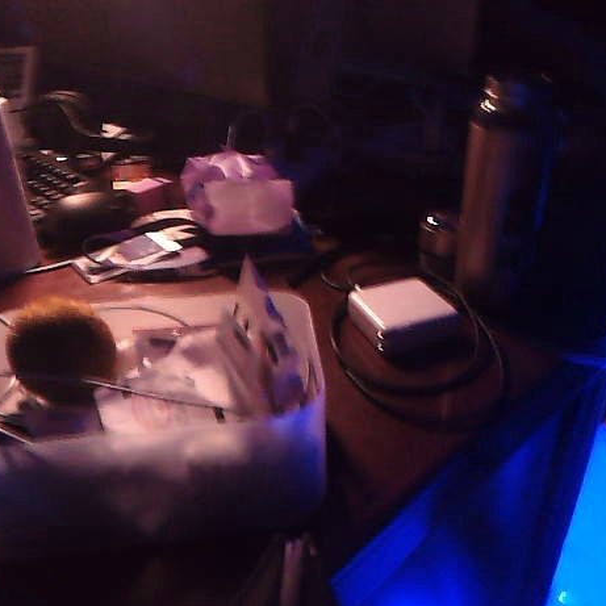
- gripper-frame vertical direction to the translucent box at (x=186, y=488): down
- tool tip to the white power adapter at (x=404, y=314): 442 mm
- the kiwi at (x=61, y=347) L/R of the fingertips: left
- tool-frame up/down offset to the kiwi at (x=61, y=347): down by 119 mm
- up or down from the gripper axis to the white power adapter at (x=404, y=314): down
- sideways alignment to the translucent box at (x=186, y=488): left by 85 mm
